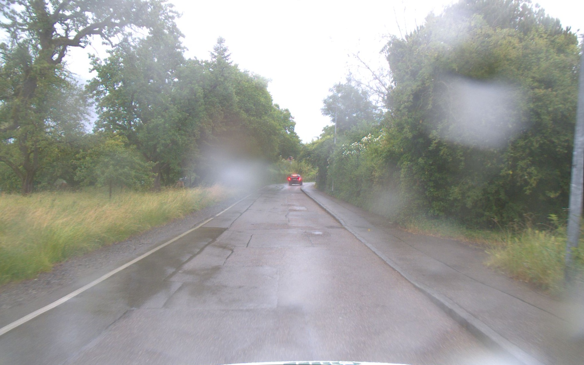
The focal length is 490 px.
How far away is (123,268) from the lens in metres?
8.38

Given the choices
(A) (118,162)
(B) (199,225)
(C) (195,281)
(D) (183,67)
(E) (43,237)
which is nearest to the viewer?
(C) (195,281)

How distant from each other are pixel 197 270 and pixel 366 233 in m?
6.23

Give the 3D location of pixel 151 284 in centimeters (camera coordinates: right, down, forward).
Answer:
(-212, 146, 717)

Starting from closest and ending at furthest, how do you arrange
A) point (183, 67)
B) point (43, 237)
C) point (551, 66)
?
1. point (43, 237)
2. point (551, 66)
3. point (183, 67)

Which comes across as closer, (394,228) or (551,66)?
(551,66)

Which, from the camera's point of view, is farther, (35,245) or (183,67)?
(183,67)

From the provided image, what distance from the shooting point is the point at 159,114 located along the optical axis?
86.9 feet

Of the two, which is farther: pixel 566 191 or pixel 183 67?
pixel 183 67

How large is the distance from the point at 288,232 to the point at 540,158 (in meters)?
6.81

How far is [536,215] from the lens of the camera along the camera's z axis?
15068 mm

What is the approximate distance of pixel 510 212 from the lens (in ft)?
44.1

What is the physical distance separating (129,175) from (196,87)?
21.4 ft

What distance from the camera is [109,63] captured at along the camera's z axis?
95.2ft

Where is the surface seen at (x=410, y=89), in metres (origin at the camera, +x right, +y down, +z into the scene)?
(3.10, -2.34, 13.38)

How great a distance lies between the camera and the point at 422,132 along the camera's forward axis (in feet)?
46.5

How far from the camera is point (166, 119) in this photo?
26.3 meters

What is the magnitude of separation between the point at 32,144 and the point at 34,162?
665 centimetres

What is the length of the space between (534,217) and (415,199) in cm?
346

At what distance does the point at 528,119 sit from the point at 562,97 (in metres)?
1.10

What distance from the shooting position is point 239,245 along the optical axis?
1130 cm

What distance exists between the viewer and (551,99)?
11.8m

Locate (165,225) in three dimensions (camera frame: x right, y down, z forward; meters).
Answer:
(-4.38, 1.45, 16.34)
